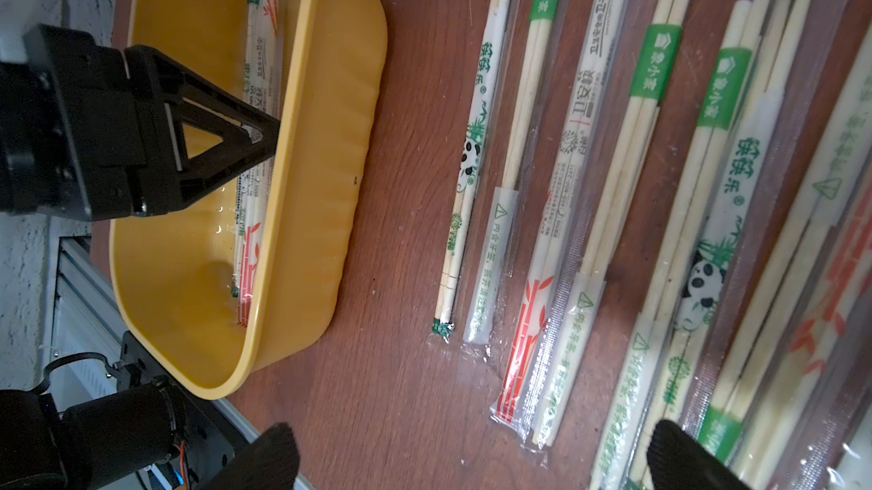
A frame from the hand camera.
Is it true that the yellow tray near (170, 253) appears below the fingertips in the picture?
No.
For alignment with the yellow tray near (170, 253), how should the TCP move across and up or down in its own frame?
Left by 0.228m / down by 0.036m.
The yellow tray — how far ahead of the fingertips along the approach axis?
About 0.167m.
